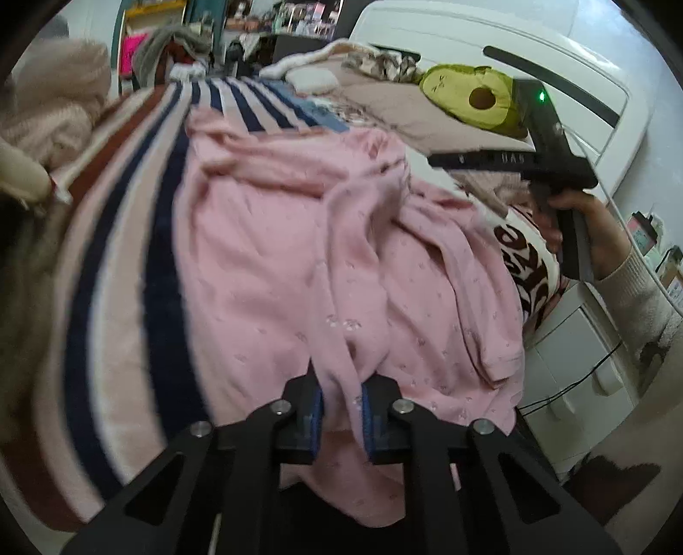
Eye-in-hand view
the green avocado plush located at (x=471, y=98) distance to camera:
0.565 m.
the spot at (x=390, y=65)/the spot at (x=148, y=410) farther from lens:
The spot at (x=390, y=65).
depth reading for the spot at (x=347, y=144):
0.371 m.
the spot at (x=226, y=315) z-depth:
0.146 m.
